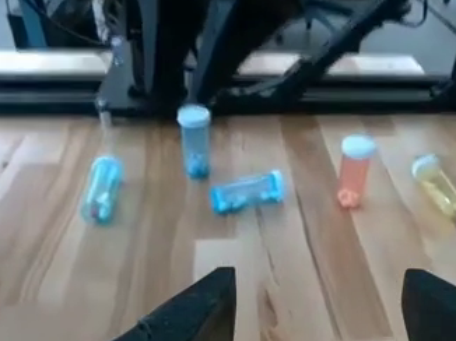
I need to know whether the white cap at [360, 147] is less than 200 millimetres from the hand's fingertips. Yes or no? no
For alignment with the blue bottle at [195, 116], would you move the gripper left or right? left
How far must the end effector move forward until its tips are level with the blue bottle at [195, 116]? 295 millimetres
